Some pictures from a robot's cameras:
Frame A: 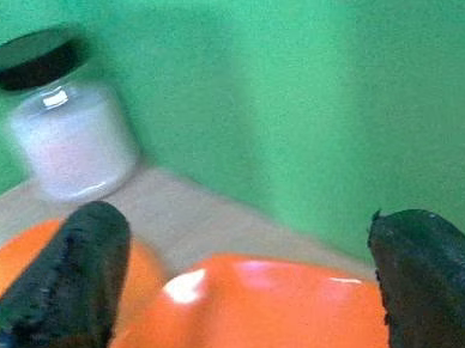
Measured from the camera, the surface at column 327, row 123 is 0.306m away.
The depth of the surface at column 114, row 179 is 0.506m.
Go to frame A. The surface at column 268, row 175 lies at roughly 0.387m from the camera.
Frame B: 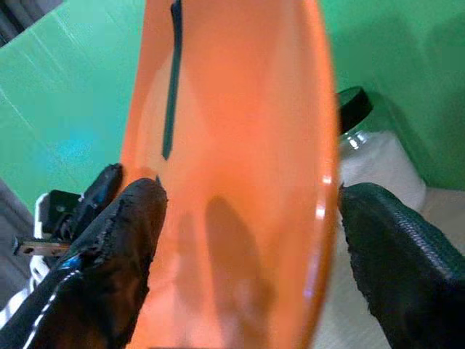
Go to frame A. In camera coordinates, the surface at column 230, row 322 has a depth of 0.307m.
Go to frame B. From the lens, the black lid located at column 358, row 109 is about 0.325m away.
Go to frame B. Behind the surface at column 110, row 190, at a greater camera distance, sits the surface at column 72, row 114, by 0.214m.
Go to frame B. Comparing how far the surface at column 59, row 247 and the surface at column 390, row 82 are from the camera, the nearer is the surface at column 59, row 247.
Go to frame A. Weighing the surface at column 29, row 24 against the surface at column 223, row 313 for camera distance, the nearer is the surface at column 223, row 313.
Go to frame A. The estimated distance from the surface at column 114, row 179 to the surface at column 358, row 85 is 0.309m.
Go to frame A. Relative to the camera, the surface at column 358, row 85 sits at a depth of 0.272m.
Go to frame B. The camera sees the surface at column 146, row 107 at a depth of 0.238m.
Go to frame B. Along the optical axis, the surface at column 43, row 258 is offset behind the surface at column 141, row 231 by 0.177m.
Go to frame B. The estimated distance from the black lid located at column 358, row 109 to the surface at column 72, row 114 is 0.424m.
